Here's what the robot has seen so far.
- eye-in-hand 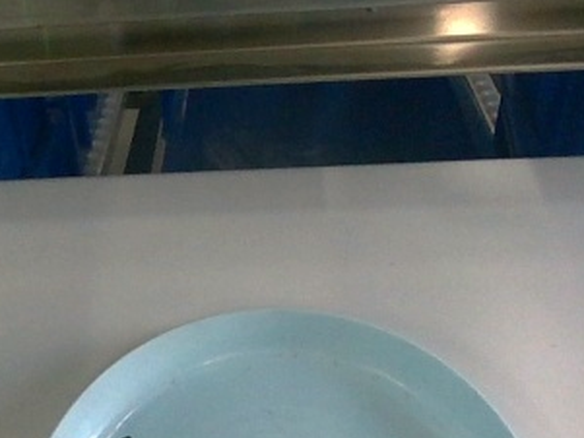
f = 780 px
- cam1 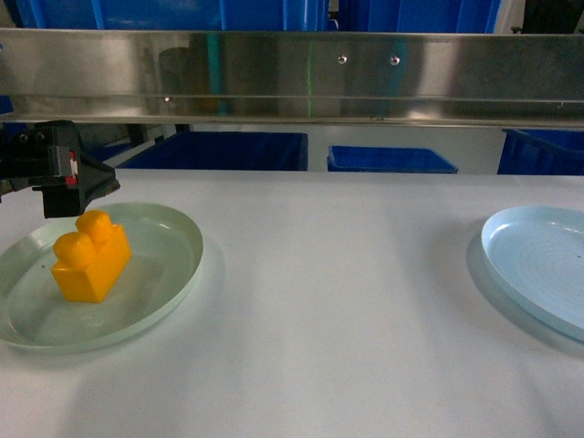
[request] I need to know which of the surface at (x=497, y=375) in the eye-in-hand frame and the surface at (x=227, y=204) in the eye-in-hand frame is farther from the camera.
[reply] surface at (x=227, y=204) in the eye-in-hand frame
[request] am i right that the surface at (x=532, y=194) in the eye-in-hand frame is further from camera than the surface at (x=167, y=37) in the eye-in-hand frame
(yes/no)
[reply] yes
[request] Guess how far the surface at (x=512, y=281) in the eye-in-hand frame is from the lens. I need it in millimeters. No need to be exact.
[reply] 373
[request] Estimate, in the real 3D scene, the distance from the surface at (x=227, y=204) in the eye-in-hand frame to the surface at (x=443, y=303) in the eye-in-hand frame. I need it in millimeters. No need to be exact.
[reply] 121
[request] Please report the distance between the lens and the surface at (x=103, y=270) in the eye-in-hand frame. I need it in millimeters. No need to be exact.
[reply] 375
